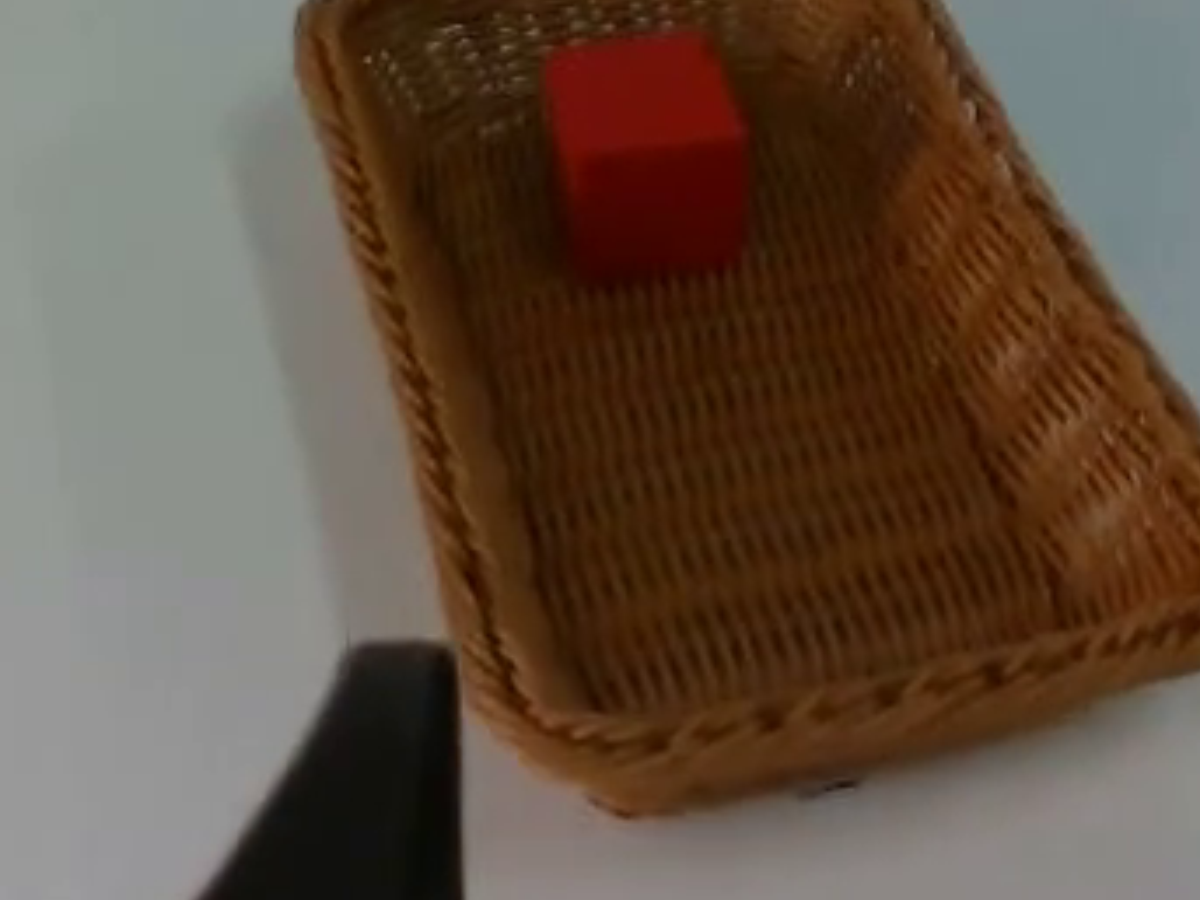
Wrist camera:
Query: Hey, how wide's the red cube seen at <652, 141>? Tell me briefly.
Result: About 5.3 cm.
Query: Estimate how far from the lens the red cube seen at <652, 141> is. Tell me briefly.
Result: The red cube seen at <652, 141> sits about 58.9 cm away.
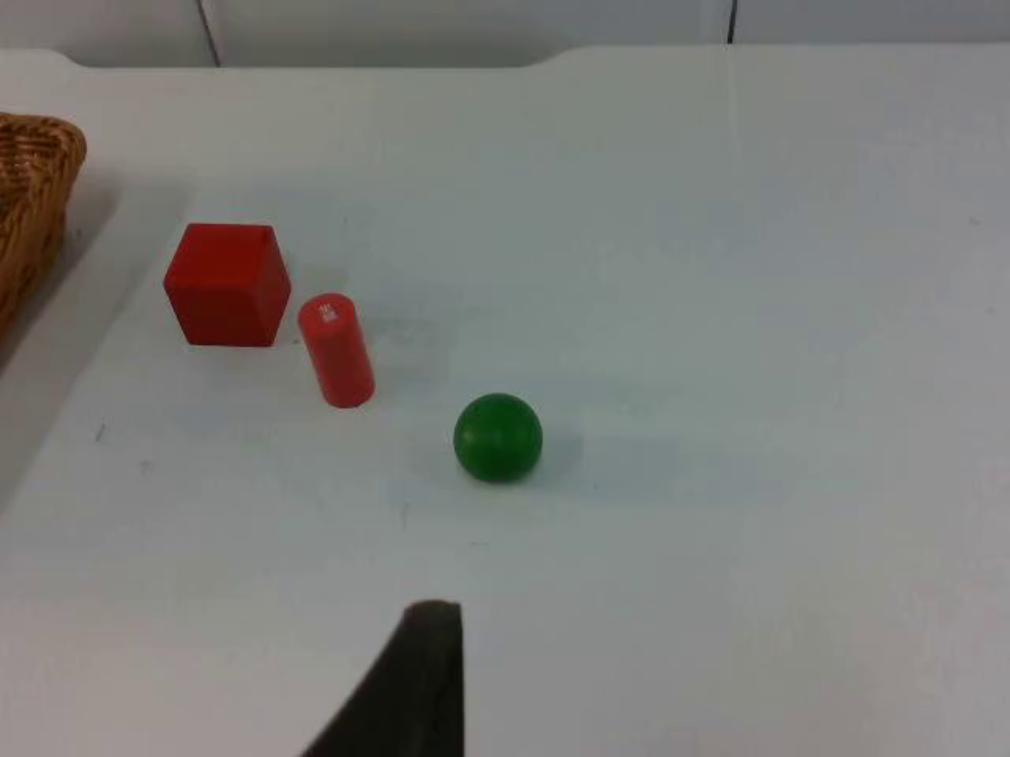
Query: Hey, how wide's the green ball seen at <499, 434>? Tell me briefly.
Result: About 4.3 cm.
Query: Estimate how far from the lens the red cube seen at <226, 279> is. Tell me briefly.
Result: The red cube seen at <226, 279> sits about 50.9 cm away.
